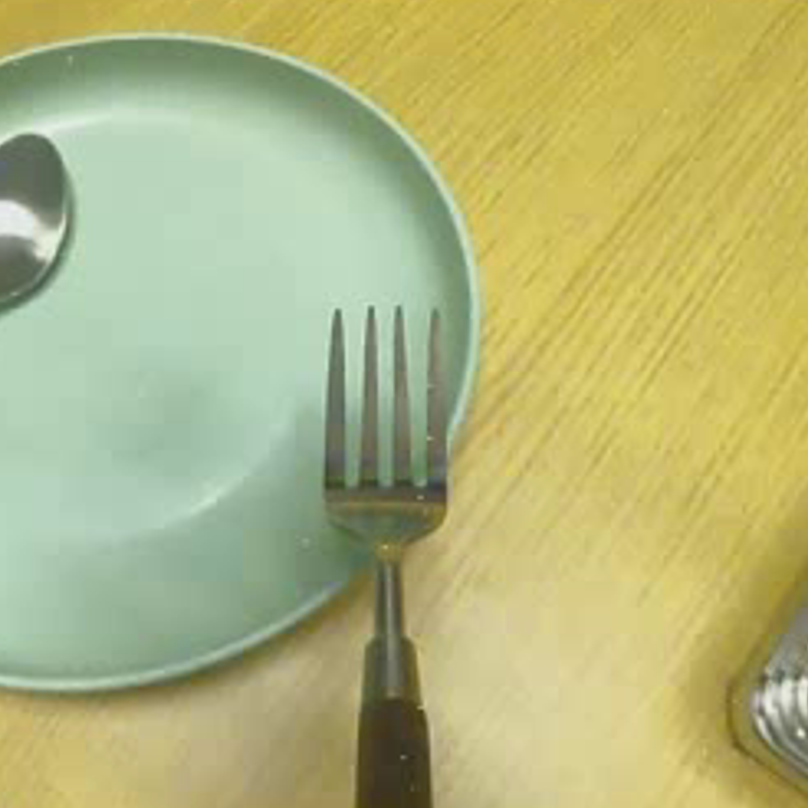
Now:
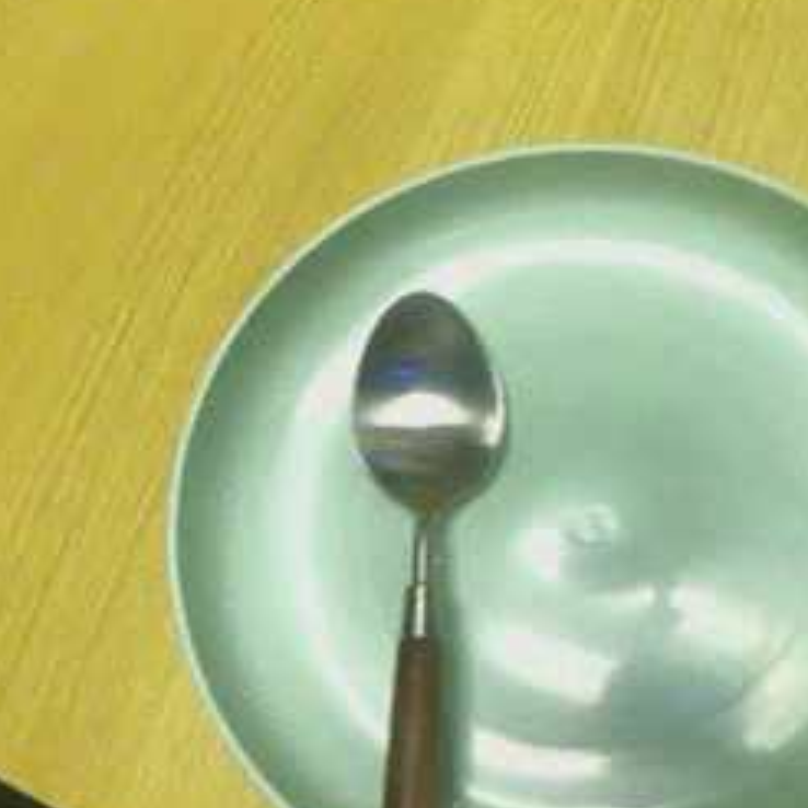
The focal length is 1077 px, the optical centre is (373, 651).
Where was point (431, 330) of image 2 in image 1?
[26, 160]
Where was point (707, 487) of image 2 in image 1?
[227, 337]
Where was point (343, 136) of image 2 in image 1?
[46, 13]
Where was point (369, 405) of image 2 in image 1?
out of view
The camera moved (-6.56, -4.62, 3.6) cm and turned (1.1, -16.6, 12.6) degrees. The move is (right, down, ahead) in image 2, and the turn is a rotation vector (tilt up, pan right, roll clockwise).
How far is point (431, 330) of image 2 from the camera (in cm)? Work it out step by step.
In image 1: (26, 160)
Lens distortion: too large to triangulate
Estimated depth: about 26.8 cm
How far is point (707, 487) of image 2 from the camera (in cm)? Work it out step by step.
In image 1: (227, 337)
Lens distortion: too large to triangulate
Estimated depth: about 25.7 cm
